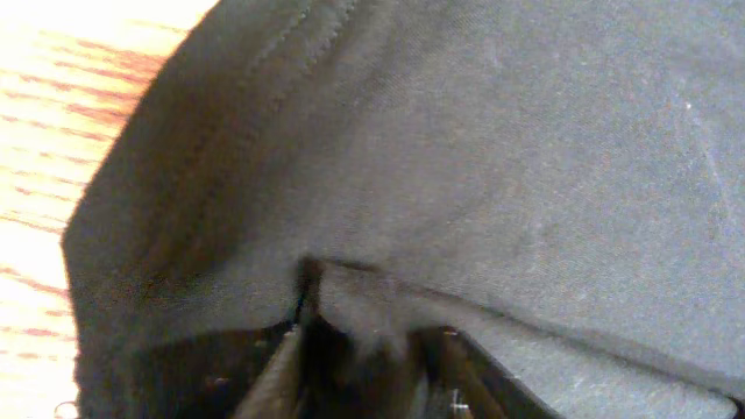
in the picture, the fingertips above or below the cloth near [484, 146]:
Below.
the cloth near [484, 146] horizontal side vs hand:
Right.
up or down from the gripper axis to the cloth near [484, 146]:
Up.
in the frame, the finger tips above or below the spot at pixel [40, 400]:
Above.
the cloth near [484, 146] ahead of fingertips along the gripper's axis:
3.0 centimeters.
